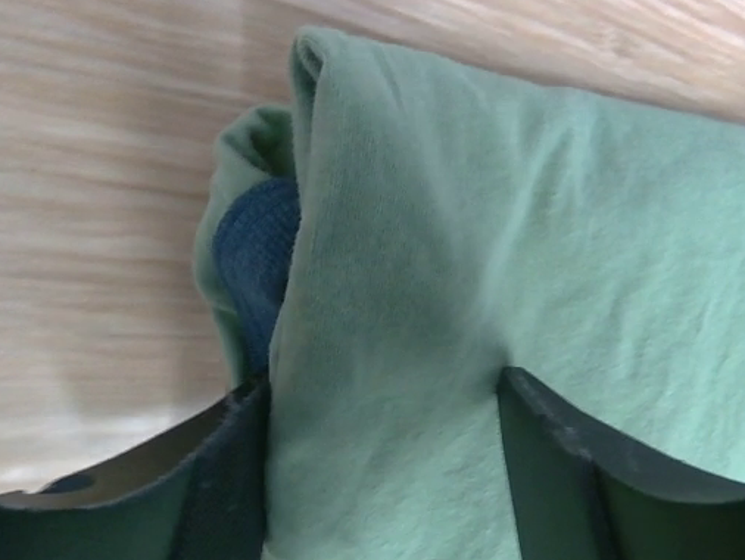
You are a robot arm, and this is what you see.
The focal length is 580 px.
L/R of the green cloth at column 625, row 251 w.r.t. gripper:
right
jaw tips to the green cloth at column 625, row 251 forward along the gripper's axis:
2.7 centimetres
